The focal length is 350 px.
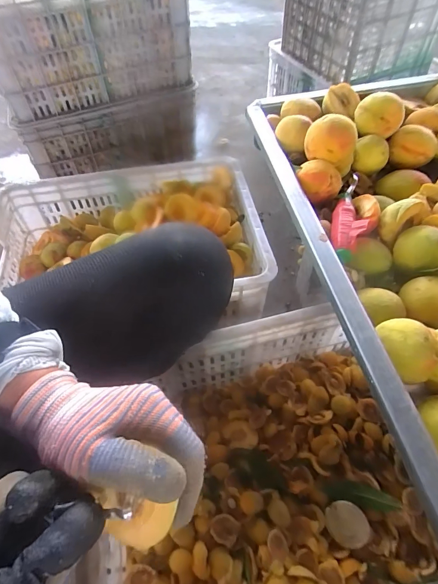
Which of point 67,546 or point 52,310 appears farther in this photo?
point 52,310

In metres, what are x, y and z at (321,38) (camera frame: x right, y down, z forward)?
(0.287, -0.721, 1.004)

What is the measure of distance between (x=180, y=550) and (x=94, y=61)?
41.11 inches

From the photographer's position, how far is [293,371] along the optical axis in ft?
2.108

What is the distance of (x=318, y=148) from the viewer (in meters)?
0.455

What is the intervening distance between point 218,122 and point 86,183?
0.922 meters

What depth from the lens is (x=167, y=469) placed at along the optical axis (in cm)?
20.1

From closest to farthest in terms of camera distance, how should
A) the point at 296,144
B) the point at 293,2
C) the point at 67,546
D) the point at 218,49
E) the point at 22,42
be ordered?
1. the point at 67,546
2. the point at 296,144
3. the point at 22,42
4. the point at 293,2
5. the point at 218,49

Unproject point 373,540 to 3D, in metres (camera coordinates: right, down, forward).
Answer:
(0.203, 0.331, 0.497)

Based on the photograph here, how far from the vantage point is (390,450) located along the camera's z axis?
55.1cm

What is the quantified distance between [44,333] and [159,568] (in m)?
0.389

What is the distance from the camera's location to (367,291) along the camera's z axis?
1.248ft

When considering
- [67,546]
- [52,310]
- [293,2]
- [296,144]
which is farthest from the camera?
[293,2]

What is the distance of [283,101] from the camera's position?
21.94 inches

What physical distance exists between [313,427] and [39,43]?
101.3 centimetres

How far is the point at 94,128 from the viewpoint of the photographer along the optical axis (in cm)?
97.1

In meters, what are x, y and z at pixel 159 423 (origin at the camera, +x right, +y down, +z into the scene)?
(-0.039, 0.084, 0.228)

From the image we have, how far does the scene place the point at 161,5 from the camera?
85.3cm

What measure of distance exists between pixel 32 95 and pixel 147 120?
30.6 centimetres

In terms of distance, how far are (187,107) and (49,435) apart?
105.2cm

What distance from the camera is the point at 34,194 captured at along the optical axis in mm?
769

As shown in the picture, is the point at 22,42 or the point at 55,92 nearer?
the point at 22,42

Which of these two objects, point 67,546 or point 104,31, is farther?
point 104,31
